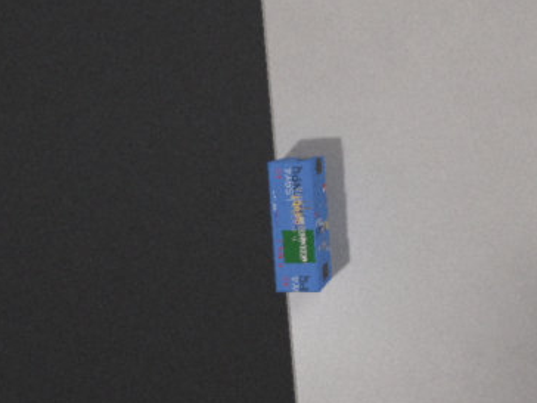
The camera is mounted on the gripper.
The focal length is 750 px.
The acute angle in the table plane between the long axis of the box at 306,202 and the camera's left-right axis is 86 deg.
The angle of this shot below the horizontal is 72 deg.
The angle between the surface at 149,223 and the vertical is 90 deg.
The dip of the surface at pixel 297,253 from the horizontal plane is 0 deg.
